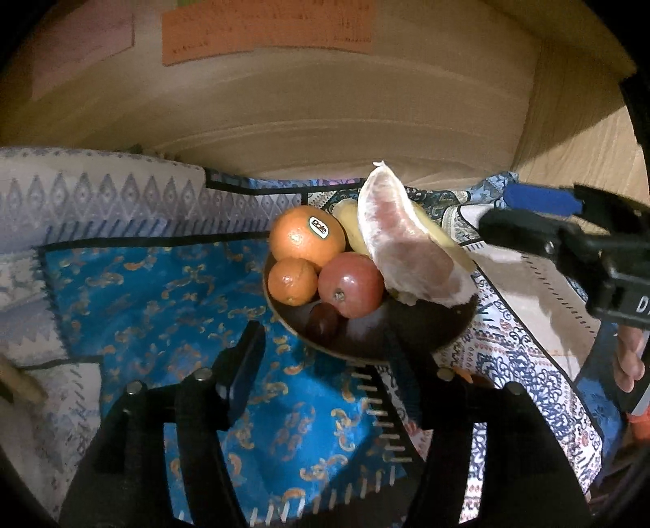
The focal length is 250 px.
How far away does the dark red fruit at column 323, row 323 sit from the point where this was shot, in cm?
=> 16.5 cm.
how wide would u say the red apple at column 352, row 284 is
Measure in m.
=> 0.050 m.
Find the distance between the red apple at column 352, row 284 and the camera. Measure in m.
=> 0.171 m.
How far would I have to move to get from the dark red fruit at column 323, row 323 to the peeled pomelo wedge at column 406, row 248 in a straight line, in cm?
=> 7.5 cm.
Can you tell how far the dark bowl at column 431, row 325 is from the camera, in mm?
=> 182 mm.
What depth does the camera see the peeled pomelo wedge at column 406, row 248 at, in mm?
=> 161 mm.
